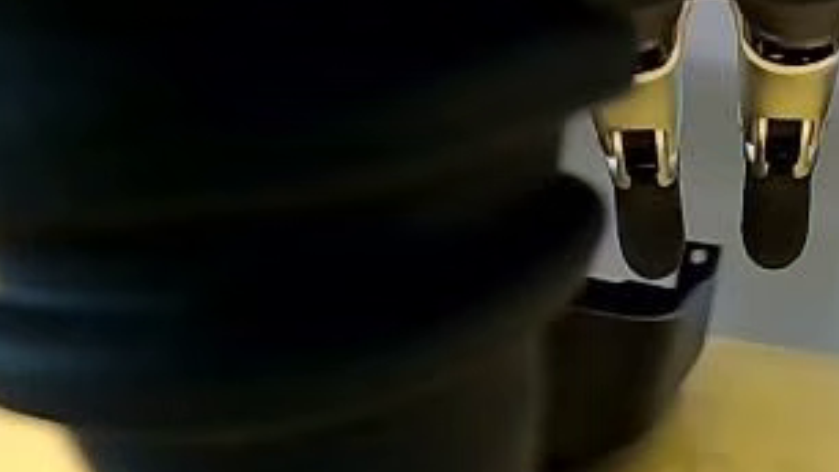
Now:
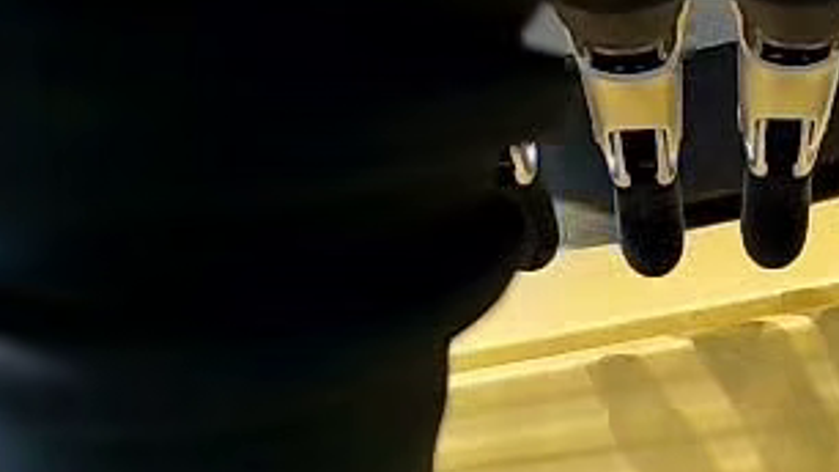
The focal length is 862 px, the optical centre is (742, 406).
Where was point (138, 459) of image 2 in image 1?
on the gripper
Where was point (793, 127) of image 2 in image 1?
on the gripper
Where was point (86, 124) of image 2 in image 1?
on the gripper
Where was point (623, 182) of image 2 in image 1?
on the gripper
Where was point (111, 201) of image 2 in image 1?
on the gripper
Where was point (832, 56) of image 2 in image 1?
on the gripper
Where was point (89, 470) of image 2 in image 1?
on the gripper
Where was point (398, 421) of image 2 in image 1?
on the gripper
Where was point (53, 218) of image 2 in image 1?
on the gripper
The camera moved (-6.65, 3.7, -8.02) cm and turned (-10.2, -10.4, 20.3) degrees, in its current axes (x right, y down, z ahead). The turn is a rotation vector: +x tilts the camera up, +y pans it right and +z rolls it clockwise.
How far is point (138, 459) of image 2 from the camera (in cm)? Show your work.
Same point in image 1: it moves with the camera, so can't triangulate
Depth ≈ 5.9 cm
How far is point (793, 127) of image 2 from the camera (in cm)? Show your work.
Same point in image 1: it moves with the camera, so can't triangulate
Depth ≈ 16.6 cm
